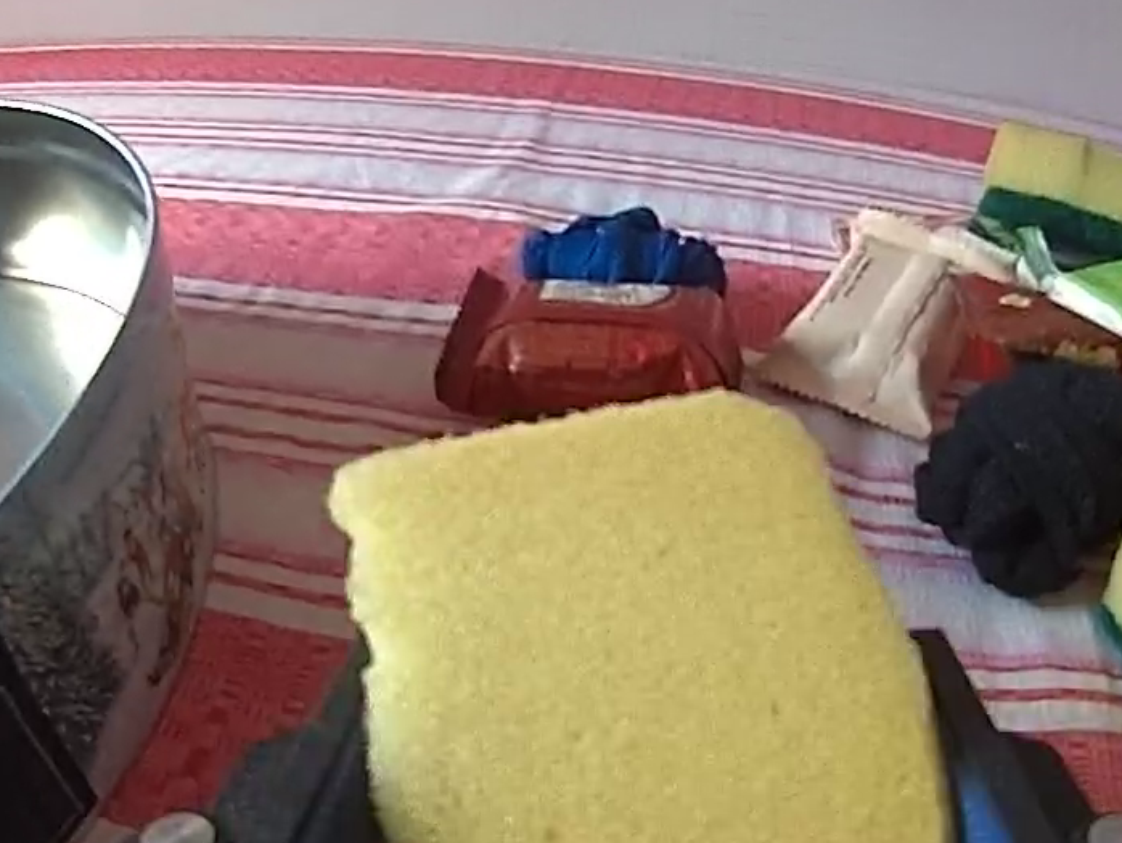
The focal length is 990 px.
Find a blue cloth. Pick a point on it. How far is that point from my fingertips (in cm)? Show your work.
Where the fingertips would meet: pixel (648, 658), depth ≈ 13.1 cm
Blue cloth: pixel (624, 250), depth ≈ 27.9 cm
Forward = object depth - fingertip depth = 27.9 - 13.1 = 14.8 cm
Right of the fingertips ≈ -0.7 cm
Down from the fingertips ≈ -7.8 cm
Straight-line distance = √(forward² + right² + down²) = √(14.8² + (-0.7)² + (-7.8)²) = 16.7 cm
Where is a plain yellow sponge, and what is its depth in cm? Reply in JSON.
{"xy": [640, 716], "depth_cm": 9.6}
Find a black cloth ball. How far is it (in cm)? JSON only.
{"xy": [1050, 475], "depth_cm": 21.2}
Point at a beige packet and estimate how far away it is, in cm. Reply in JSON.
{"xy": [881, 330], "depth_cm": 27.5}
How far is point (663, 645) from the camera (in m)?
0.101
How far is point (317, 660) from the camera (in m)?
0.189
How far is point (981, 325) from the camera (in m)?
0.257
